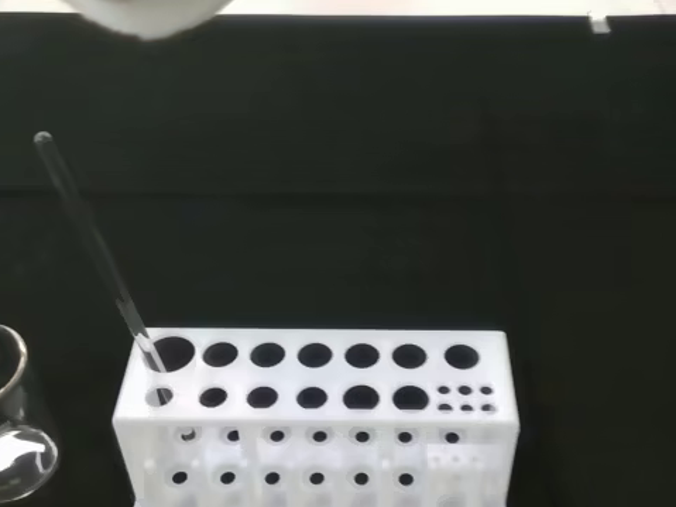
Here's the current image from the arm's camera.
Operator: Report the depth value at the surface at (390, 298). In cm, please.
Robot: 67.1cm
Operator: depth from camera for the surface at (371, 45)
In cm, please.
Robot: 95.6cm
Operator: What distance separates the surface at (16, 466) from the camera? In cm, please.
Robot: 52.9cm
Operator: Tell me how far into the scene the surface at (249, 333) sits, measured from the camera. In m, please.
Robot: 0.530m
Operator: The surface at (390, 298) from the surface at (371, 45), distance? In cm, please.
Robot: 38.9cm
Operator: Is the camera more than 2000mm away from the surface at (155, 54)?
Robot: no
